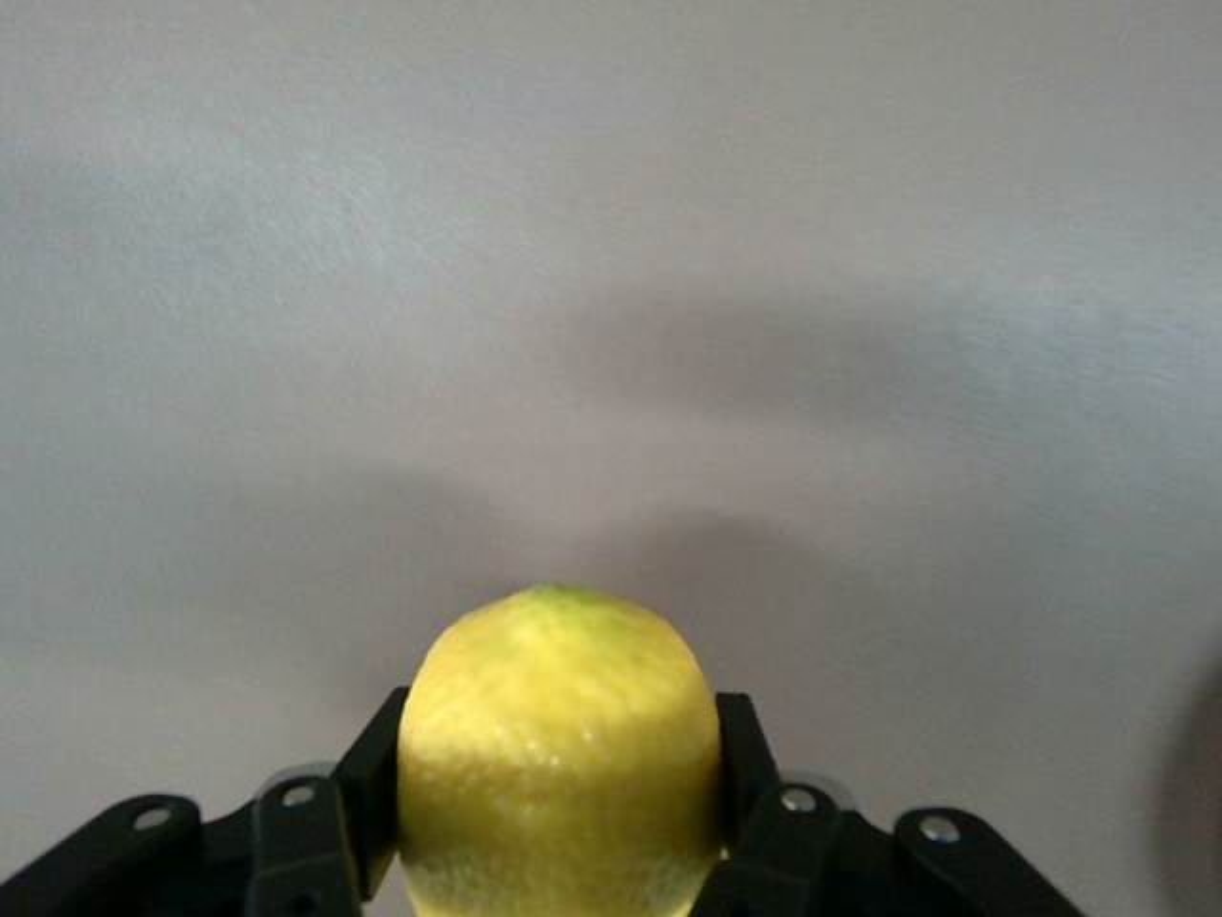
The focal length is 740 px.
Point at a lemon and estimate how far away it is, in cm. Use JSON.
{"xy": [562, 746], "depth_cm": 11.7}
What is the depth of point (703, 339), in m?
0.206
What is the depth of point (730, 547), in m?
0.220
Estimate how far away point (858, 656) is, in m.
0.227
